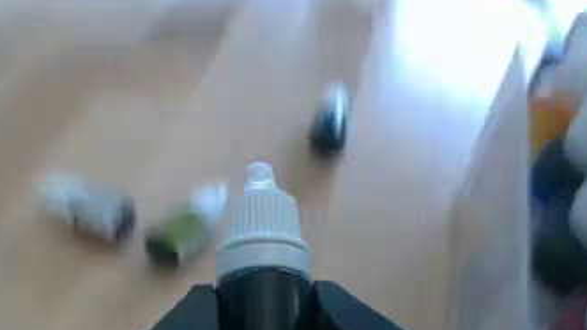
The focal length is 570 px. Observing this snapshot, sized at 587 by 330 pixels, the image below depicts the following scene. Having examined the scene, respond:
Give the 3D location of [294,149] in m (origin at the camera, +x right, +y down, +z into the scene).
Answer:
(-0.001, -0.008, 0.313)

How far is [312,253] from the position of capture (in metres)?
0.261

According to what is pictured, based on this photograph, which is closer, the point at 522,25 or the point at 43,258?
the point at 43,258

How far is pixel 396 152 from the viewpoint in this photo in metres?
0.326

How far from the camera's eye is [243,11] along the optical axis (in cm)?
41.7

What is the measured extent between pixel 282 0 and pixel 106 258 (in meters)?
0.267

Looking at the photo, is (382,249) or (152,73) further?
(152,73)

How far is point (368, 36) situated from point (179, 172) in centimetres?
19.4

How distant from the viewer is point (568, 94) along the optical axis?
0.222 meters

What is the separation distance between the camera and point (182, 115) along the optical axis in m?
0.318

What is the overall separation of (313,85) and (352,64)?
1.52 inches

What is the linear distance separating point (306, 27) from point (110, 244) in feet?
0.761

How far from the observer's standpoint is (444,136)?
13.56 inches

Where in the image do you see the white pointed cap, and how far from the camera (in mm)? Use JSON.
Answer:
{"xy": [260, 221], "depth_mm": 107}

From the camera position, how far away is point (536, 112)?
8.91 inches

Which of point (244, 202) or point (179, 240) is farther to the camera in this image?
point (179, 240)

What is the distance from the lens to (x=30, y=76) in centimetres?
32.1

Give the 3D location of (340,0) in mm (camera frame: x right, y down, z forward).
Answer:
(32, -122, 450)
